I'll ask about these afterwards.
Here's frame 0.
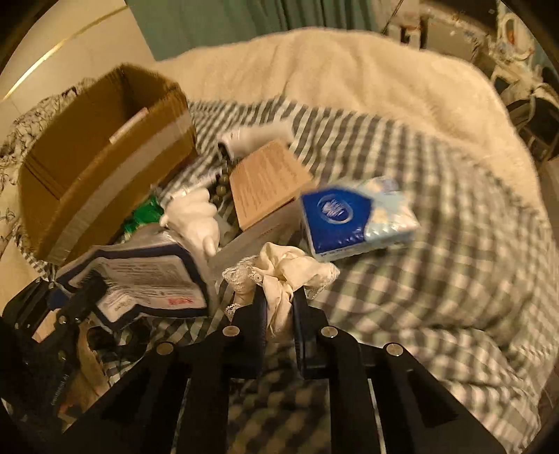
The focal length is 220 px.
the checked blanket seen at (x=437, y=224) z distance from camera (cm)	13.4
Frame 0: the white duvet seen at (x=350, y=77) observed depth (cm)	30.4
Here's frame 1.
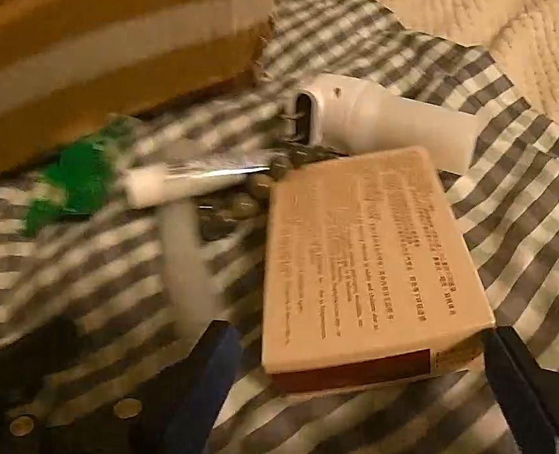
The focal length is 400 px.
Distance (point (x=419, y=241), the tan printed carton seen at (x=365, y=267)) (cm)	2.2
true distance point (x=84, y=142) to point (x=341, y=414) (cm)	19.9
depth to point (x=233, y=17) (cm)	19.6
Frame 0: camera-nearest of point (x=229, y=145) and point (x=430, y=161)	point (x=430, y=161)
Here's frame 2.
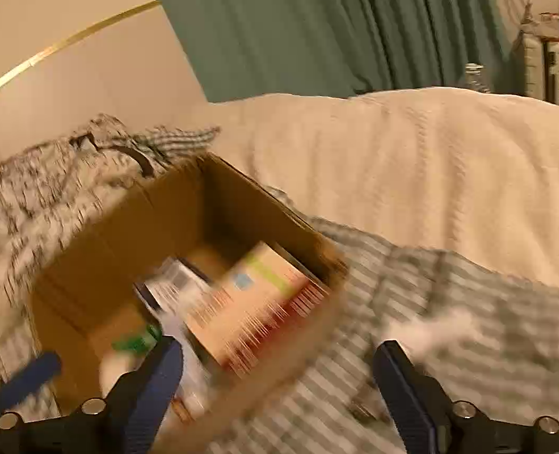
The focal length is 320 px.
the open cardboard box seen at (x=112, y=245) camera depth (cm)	34.1
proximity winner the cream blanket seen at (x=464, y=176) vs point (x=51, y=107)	cream blanket seen at (x=464, y=176)
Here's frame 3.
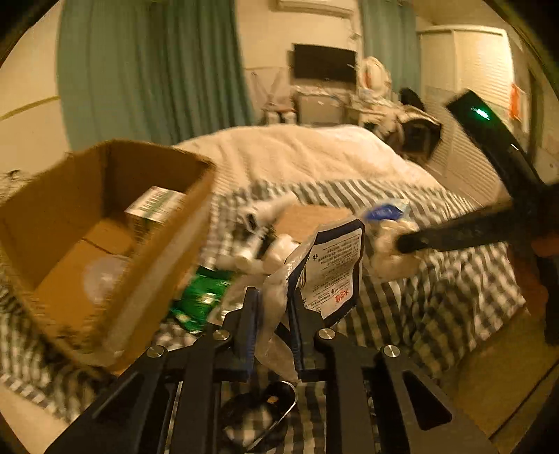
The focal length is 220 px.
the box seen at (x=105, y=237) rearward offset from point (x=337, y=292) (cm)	13.9
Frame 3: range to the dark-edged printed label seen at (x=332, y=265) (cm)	13.7
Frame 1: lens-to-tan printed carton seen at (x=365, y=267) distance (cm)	13.5
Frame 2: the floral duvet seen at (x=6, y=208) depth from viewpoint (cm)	36.8
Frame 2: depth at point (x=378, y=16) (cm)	194.5
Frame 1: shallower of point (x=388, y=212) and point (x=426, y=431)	point (x=426, y=431)
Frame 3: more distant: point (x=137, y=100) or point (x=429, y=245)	point (x=137, y=100)
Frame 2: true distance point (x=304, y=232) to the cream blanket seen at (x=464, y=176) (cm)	27.7
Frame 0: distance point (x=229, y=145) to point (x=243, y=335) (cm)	24.5
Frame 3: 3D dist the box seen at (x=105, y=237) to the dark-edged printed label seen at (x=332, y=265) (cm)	35.7
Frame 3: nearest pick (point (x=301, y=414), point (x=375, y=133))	point (x=301, y=414)
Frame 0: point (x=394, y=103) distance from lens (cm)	27.6
